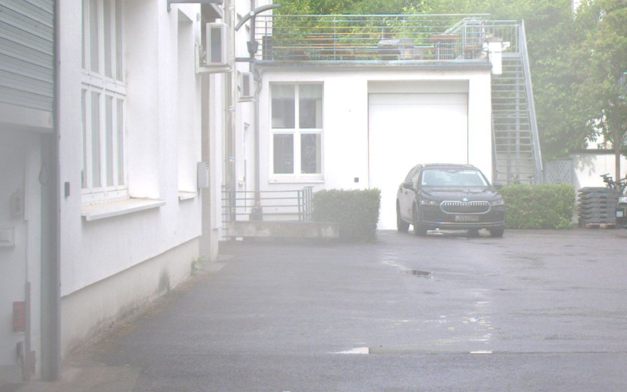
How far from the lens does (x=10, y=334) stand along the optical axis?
11.5m

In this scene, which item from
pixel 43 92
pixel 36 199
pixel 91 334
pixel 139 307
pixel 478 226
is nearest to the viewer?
pixel 43 92

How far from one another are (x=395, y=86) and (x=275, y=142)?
324 cm

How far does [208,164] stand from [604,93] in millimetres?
27111

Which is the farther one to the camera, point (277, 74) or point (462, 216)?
point (277, 74)

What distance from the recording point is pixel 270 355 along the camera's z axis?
1240 centimetres

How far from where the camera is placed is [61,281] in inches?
457

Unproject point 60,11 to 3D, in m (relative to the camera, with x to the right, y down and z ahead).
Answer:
(-1.68, -1.21, 11.35)

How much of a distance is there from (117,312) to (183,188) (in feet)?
14.7

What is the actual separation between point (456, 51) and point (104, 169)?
3610cm

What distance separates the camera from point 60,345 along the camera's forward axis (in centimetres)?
1159

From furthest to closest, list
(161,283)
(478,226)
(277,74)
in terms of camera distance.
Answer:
(277,74) > (478,226) > (161,283)

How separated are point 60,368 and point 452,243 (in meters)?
19.4

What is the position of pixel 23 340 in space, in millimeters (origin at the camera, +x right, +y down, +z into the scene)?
(-1949, 962, 11494)

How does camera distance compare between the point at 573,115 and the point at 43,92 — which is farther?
the point at 573,115

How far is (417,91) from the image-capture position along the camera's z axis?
136ft

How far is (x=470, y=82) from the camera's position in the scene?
41.4 m

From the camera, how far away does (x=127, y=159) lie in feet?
54.4

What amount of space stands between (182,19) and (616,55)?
29.4 meters

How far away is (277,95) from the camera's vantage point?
4095cm

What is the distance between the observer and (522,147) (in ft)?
154

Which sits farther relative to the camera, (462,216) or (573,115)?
(573,115)

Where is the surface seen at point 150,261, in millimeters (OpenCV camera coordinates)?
(-1504, 598, 15760)
